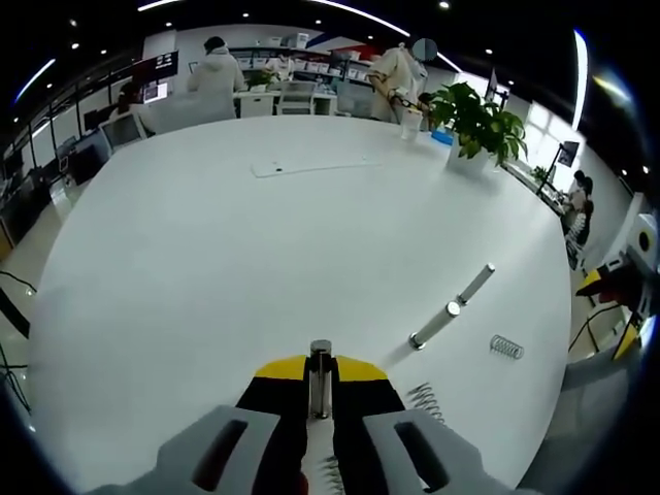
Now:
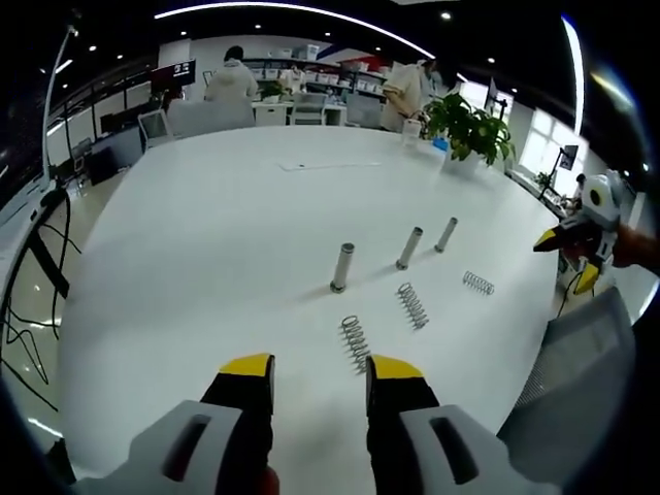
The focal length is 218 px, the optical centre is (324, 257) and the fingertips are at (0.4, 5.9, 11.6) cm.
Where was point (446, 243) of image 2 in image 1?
[472, 295]
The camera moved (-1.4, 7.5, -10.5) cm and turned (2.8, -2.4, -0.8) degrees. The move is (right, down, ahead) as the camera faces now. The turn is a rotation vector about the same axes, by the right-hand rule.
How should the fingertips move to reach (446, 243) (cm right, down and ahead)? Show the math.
Match in image 1: (472, 295)
Lens distortion: too large to triangulate
Depth by eye ≈ 29.7 cm
Right of the camera ≈ 18.5 cm
Down from the camera ≈ -2.1 cm
From the fingertips = (right, down, depth) − fingertips = (18.5, -2.1, 29.7) − (0.4, 5.9, 11.6) = (18.1, -8.0, 18.1) cm
If I closed now, would that point be between the fingertips? no
